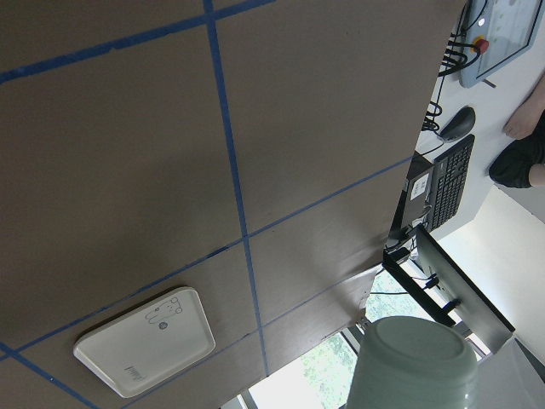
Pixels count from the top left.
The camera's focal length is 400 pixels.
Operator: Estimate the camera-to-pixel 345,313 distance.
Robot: 50.9 in.
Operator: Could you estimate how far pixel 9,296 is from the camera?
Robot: 20.4 in.
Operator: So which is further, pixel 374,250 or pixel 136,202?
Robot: Pixel 374,250.
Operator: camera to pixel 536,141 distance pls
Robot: 52.0 in.
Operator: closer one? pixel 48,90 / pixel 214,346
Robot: Pixel 48,90.
